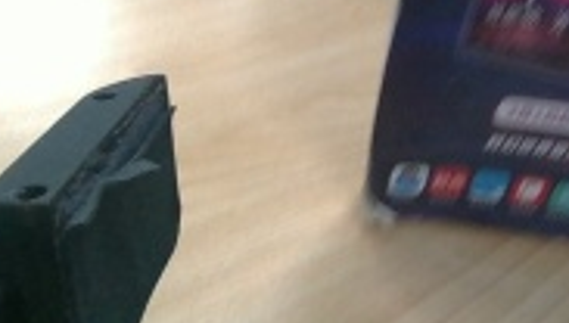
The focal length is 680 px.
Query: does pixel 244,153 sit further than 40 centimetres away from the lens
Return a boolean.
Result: false
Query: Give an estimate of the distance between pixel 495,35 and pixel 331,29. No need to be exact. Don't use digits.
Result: sixteen centimetres
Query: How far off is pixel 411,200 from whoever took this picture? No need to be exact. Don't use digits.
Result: twenty-five centimetres
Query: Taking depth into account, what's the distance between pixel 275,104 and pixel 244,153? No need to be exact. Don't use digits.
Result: four centimetres
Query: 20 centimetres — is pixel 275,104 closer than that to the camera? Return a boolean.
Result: false
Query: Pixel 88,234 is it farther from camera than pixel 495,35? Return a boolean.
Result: false
